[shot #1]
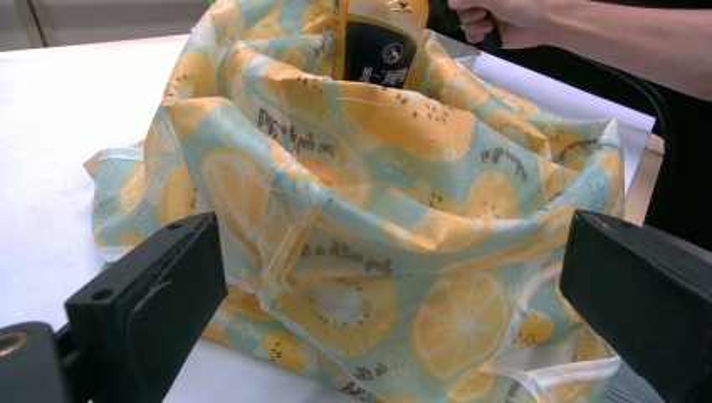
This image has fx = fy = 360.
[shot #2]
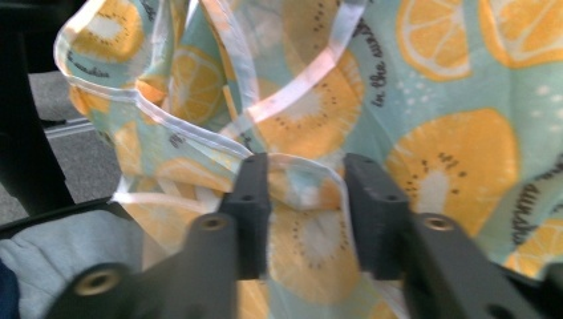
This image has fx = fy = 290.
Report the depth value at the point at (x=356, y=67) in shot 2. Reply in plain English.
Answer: Measured from the camera, the point at (x=356, y=67) in shot 2 is 5.2 in away.
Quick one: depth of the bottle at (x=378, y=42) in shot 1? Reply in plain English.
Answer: Looking through the camera, the bottle at (x=378, y=42) in shot 1 is about 8.3 in away.
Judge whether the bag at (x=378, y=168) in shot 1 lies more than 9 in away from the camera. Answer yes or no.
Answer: no
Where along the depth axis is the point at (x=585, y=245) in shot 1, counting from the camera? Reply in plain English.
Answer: From where the picture was taken, the point at (x=585, y=245) in shot 1 is about 3.2 in away.
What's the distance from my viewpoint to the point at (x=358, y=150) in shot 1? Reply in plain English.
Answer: The point at (x=358, y=150) in shot 1 is at a depth of 4.1 in.
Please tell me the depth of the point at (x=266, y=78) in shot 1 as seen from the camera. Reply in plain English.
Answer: Looking through the camera, the point at (x=266, y=78) in shot 1 is about 4.3 in away.
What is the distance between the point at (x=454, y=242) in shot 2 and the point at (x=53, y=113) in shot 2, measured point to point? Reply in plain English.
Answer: The point at (x=53, y=113) in shot 2 lies at a distance from the point at (x=454, y=242) in shot 2 of about 62.1 in.
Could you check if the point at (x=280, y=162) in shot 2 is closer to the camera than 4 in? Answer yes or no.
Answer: no
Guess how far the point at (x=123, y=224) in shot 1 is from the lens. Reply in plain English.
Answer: The depth of the point at (x=123, y=224) in shot 1 is 6.8 in.
